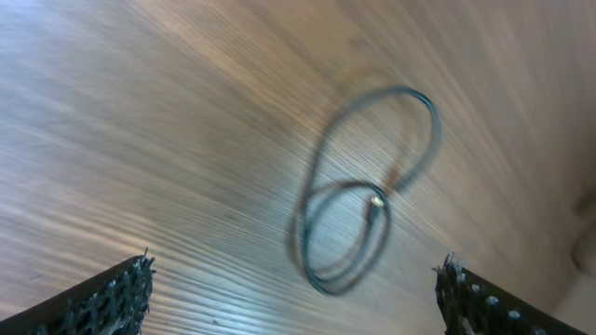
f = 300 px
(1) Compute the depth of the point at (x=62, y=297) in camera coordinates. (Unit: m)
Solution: 0.065 meters.
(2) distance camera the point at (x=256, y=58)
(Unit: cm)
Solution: 22.4 centimeters.
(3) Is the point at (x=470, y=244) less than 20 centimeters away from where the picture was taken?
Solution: No.
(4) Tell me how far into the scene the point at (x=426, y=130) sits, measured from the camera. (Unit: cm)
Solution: 33.3 centimeters.
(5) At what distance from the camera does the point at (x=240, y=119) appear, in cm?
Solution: 23.3 centimeters.
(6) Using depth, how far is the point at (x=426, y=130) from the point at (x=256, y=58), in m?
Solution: 0.208 meters.
